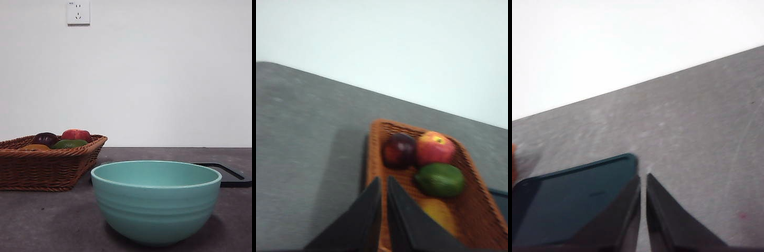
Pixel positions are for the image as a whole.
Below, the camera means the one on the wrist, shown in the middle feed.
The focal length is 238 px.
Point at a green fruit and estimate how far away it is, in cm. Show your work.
Location: (441, 179)
Edge pixels: (414, 177), (464, 184)
Apparent size = sqrt((464 - 414)^2 + (184 - 177)^2) = 50 px
Real size ≈ 8.1 cm
Distance from the camera = focal length * real size / apparent size = 238 * 8.1 / 50 = 38.6 cm
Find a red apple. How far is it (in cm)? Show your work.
Location: (436, 148)
Edge pixels: (416, 148), (455, 146)
Apparent size = sqrt((455 - 416)^2 + (148 - 146)^2) = 39 px
Real size ≈ 7.1 cm
Distance from the camera = focal length * real size / apparent size = 238 * 7.1 / 39 = 43.3 cm
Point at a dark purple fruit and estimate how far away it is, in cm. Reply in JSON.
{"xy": [398, 151], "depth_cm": 40.6}
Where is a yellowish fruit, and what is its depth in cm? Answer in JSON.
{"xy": [439, 212], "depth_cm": 31.0}
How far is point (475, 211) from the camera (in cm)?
36.2
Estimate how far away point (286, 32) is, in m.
0.652
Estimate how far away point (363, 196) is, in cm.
9.9
